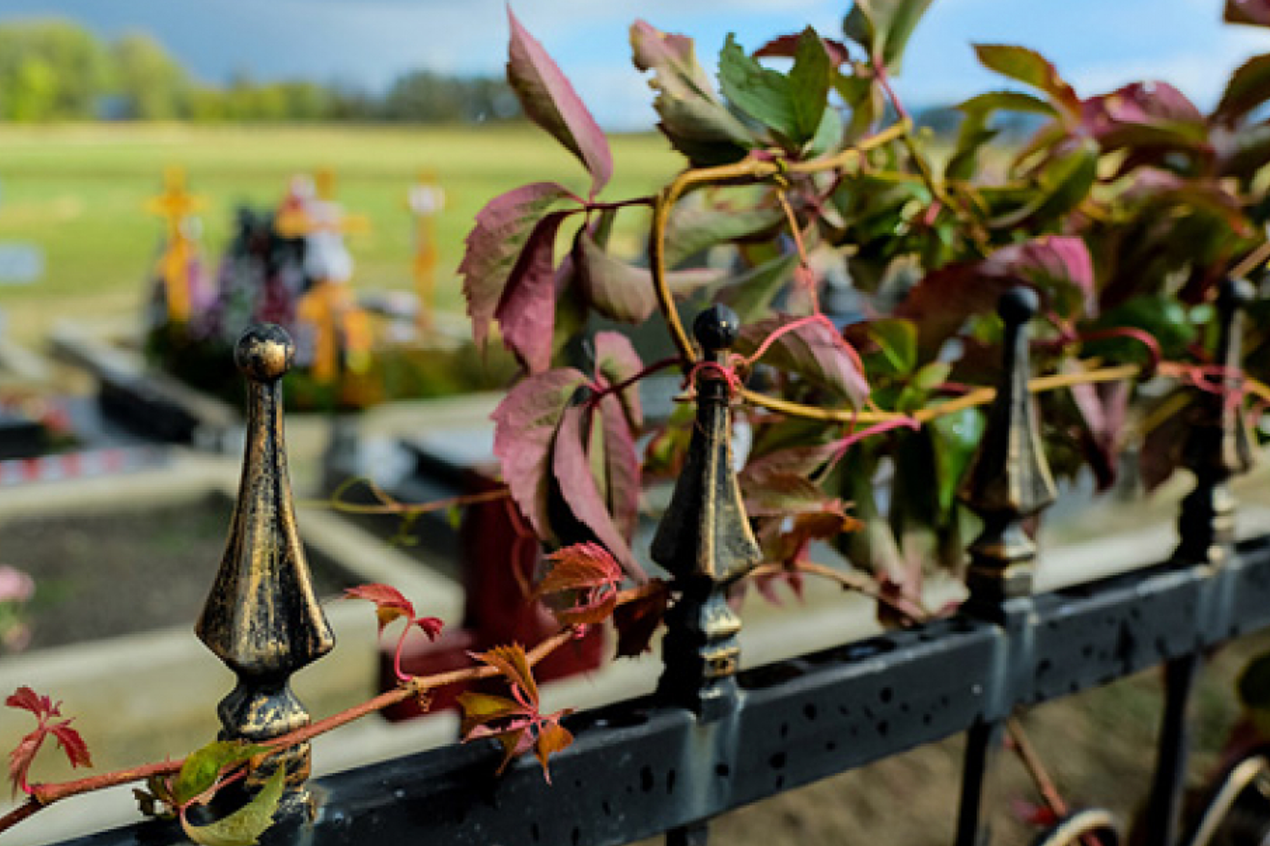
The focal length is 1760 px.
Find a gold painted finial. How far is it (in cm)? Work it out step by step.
Position in the image: (264, 574)
Edges: (264, 324), (288, 800)
Apparent size = √((288 - 264)² + (800 - 324)²) = 477 px
True size ≈ 14.9 cm
Distance from the camera = focal length · true size / apparent size = 1760 · 14.9 / 477 = 55.0 cm
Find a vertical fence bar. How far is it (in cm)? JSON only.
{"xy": [1193, 549], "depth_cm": 72.6}
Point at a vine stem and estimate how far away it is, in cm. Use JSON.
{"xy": [277, 744], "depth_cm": 54.7}
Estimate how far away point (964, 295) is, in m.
0.676
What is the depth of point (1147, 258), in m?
0.746
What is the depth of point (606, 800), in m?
0.593
